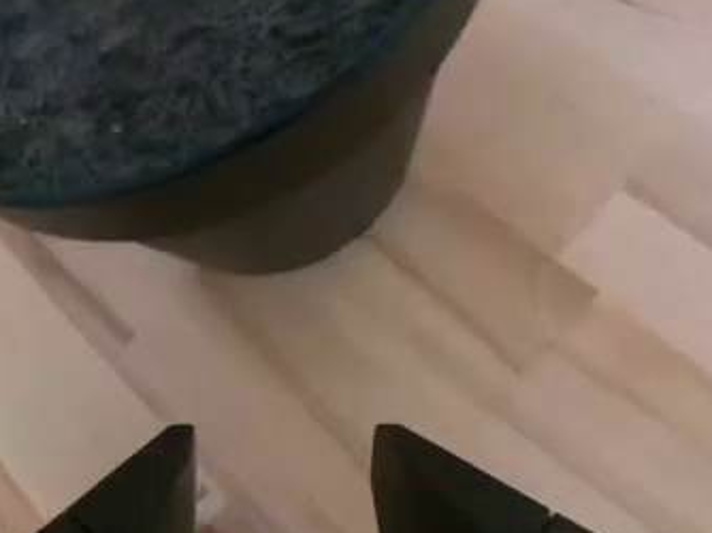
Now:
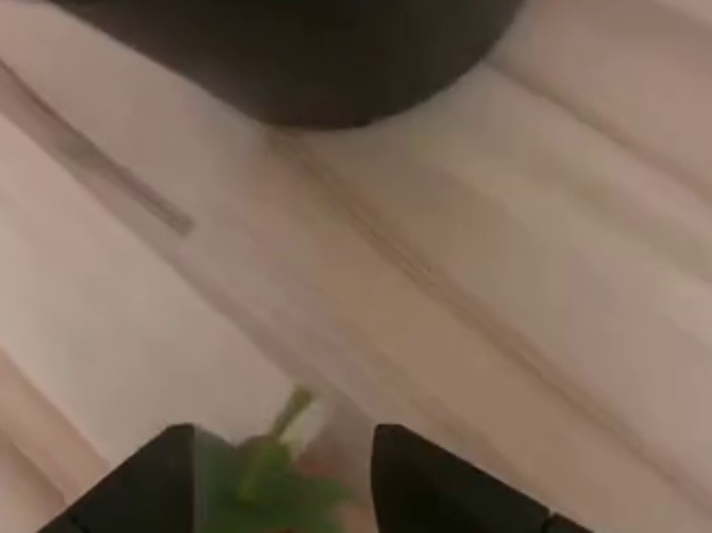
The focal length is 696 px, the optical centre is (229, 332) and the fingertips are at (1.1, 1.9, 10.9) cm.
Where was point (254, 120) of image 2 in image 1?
[188, 258]
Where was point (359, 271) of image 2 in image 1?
[260, 390]
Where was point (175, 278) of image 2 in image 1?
[115, 378]
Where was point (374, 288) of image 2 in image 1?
[270, 404]
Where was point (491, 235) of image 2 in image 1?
[358, 372]
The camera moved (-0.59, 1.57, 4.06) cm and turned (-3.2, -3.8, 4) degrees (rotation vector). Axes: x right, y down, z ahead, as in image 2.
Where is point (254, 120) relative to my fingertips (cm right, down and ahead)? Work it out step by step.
Match in image 1: (188, 258)
Lens distortion: small
Corrected for the turn = (188, 258) rotated by (3.2, 3.8, -4) degrees = (228, 220)
Shift in y = 220 − 120 = 100 px
Pixels from centre = 220 − 332 = -112 px
Depth = (focal length × move down − pixels from centre × move ahead) ÷ shift = (696 × 1.57 − (-112) × 4.06) ÷ 100 = (1092.72 − (-454.72)) ÷ 100 = 1547.44 ÷ 100 = 15.5 cm
Right of the camera = (x − centre x) × depth ÷ focal length = (254 − 229) × 15.5 ÷ 696 = 0.6 cm
Down from the camera = (y − centre y) × depth ÷ focal length = (120 − 332) × 15.5 ÷ 696 = -4.7 cm
Offset = (right, down, depth) − fingertips = (0.6, -4.7, 15.5) − (1.1, 1.9, 10.9) = (-0.5, -6.6, 4.6) cm
Is that point where the fingertips would close? no
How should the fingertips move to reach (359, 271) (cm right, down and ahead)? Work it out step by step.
Match in image 1: (260, 390)
Lens distortion: small
Corrected for the turn = (260, 390) rotated by (3.2, 3.8, -4) degrees = (309, 347)
Shift in y = 347 − 271 = 76 px
Pixels from centre = 347 − 332 = 15 px
Depth = (focal length × move down − pixels from centre × move ahead) ÷ shift = (696 × 1.57 − 15 × 4.06) ÷ 76 = (1092.72 − 60.9) ÷ 76 = 1031.82 ÷ 76 = 13.6 cm
Right of the camera = (x − centre x) × depth ÷ focal length = (359 − 229) × 13.6 ÷ 696 = 2.5 cm
Down from the camera = (y − centre y) × depth ÷ focal length = (271 − 332) × 13.6 ÷ 696 = -1.2 cm
Offset = (right, down, depth) − fingertips = (2.5, -1.2, 13.6) − (1.1, 1.9, 10.9) = (1.4, -3.1, 2.7) cm
Is that point where the fingertips would close? no
